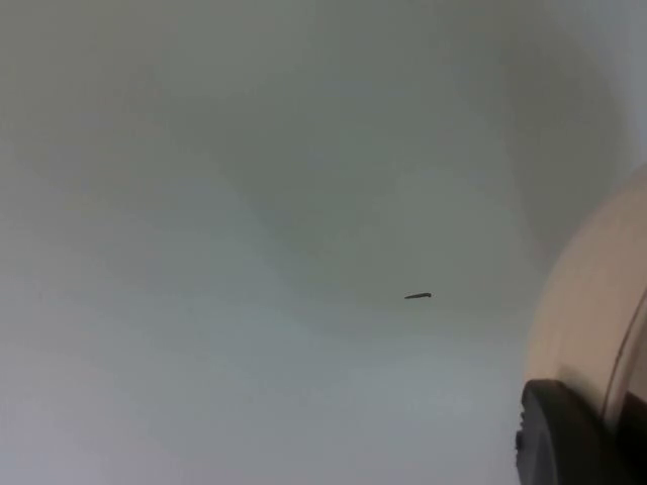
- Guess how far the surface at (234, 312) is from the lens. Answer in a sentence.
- The camera is 238mm from the surface at (234, 312).
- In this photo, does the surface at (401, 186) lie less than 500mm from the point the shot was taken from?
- yes
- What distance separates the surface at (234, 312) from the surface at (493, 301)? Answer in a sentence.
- My estimate is 104mm.
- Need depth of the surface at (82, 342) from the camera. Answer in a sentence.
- I'd estimate 231mm.
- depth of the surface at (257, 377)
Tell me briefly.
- Around 244mm.
